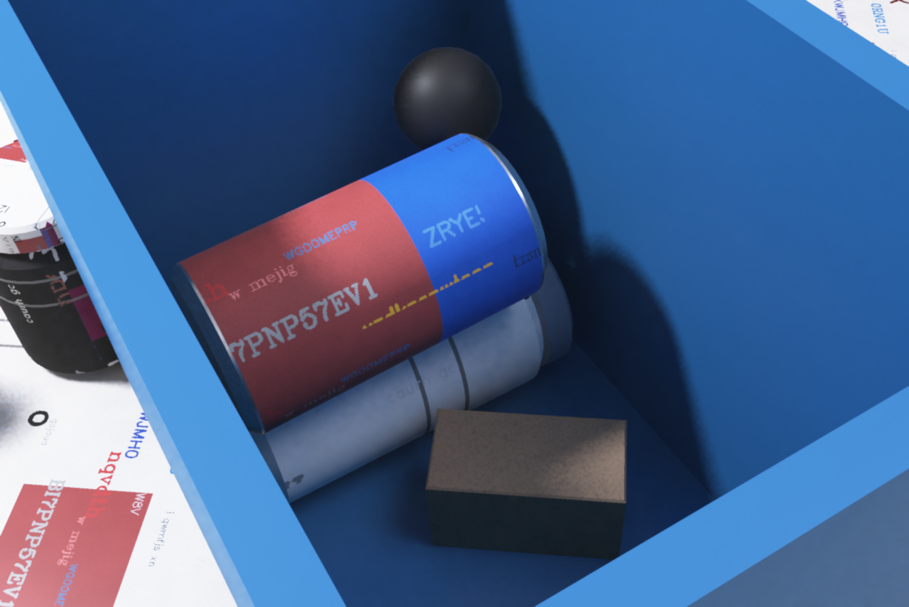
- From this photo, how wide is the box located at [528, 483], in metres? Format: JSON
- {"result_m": 0.074}
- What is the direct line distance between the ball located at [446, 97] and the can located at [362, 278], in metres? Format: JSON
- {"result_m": 0.088}
